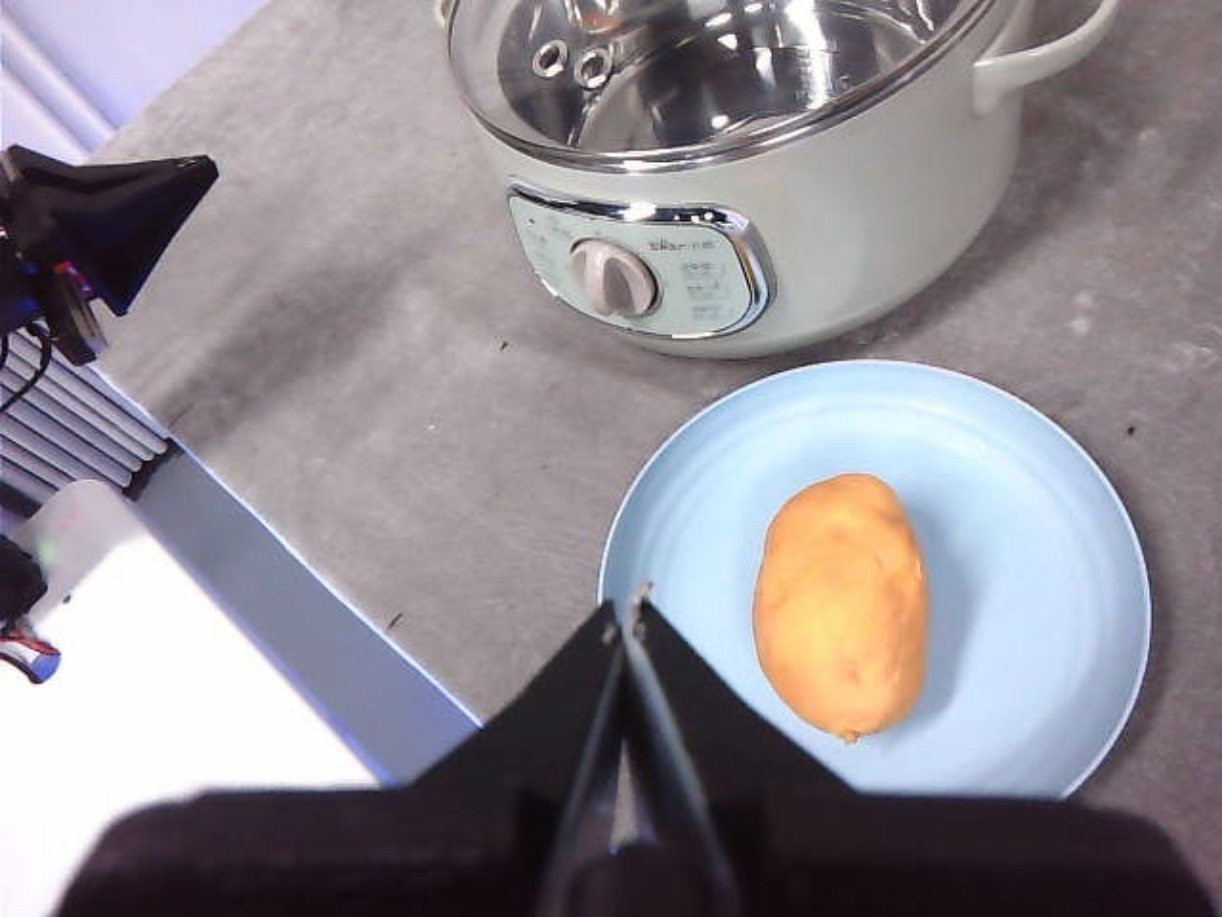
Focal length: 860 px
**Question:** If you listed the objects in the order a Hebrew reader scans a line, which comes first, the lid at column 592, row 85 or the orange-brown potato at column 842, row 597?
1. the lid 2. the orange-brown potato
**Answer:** 2

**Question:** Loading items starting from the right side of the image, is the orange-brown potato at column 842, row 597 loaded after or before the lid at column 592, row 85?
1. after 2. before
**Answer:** 2

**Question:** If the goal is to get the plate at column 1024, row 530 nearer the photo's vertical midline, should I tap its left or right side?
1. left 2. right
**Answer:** 2

